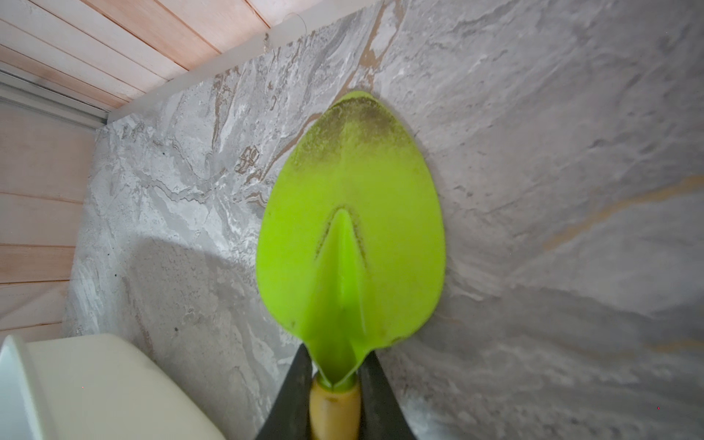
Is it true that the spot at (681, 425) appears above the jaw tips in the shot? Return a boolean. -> false
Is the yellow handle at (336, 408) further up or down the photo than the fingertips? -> down
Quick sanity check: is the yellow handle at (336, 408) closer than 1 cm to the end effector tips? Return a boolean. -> false
